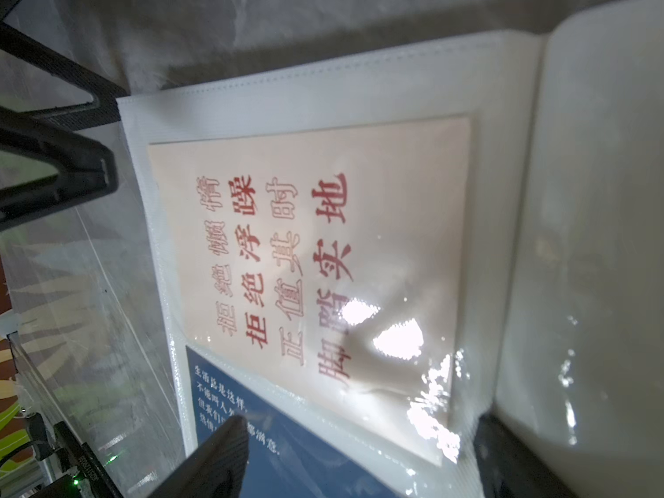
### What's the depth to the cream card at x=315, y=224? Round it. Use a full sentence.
The depth of the cream card at x=315, y=224 is 9 centimetres.

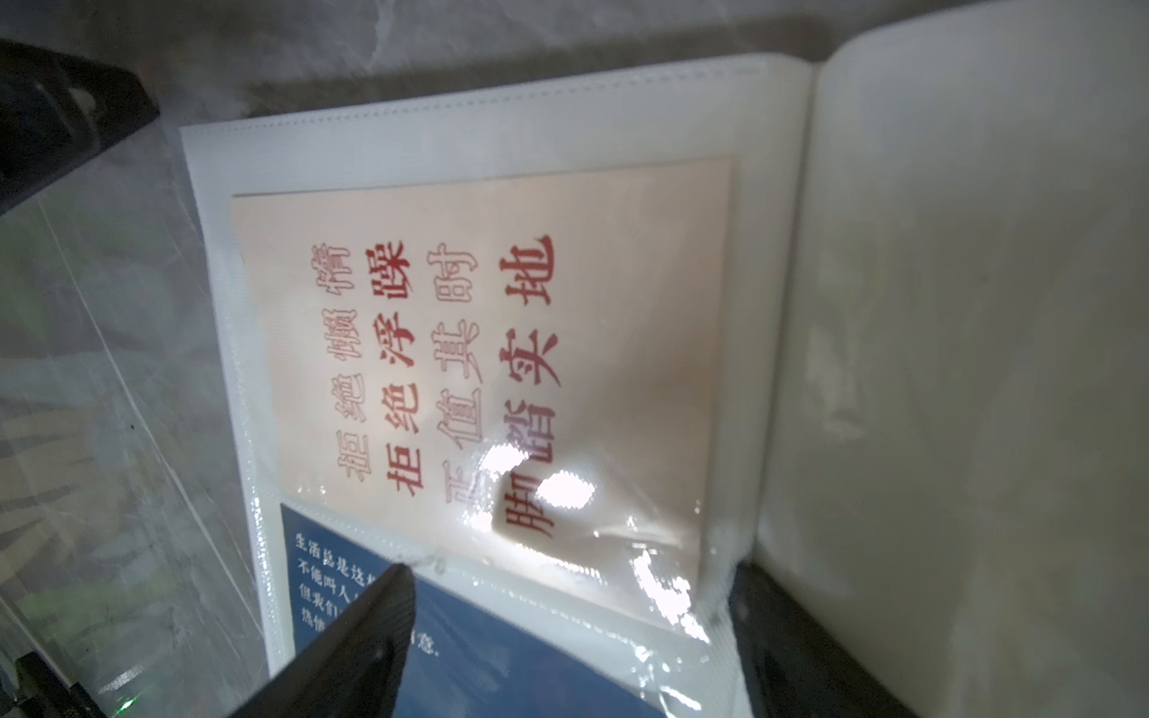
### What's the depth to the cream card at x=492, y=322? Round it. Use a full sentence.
The depth of the cream card at x=492, y=322 is 10 centimetres.

